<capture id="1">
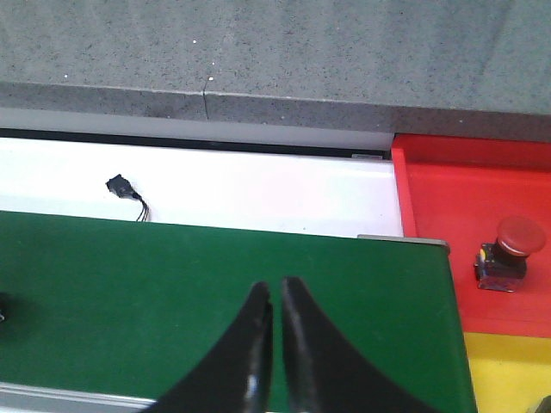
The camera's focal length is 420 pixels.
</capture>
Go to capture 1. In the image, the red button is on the right.
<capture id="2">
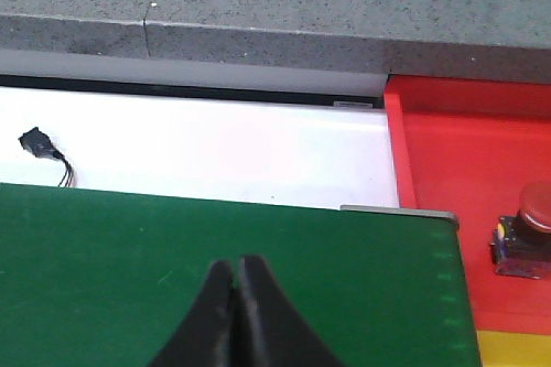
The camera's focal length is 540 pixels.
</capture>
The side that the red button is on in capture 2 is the right.
